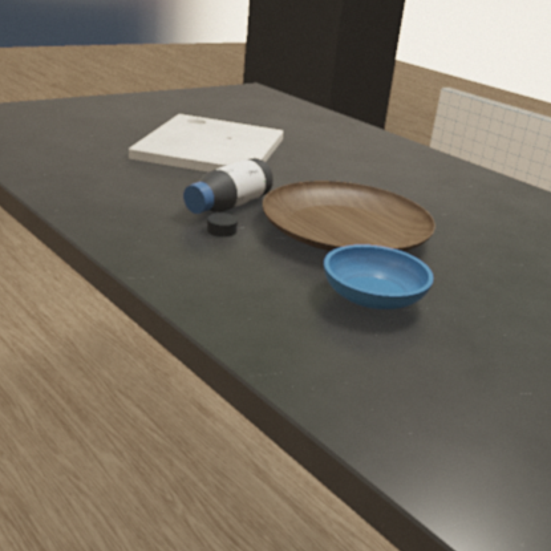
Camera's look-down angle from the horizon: 28 deg
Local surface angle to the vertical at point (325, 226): 90 deg
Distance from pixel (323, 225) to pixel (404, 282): 14.2 centimetres
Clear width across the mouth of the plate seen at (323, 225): 17.7 centimetres
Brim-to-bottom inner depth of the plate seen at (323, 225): 1.8 centimetres
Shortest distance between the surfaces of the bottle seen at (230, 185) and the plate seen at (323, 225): 1.3 centimetres
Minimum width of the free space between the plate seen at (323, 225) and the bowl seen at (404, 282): 0.5 centimetres
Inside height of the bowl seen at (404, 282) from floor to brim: 2.2 centimetres
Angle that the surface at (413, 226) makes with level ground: 24 deg
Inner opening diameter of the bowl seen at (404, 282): 8.6 centimetres
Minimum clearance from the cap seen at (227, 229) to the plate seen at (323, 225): 2.8 centimetres
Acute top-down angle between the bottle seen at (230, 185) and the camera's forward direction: 33 deg
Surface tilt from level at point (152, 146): 2 deg
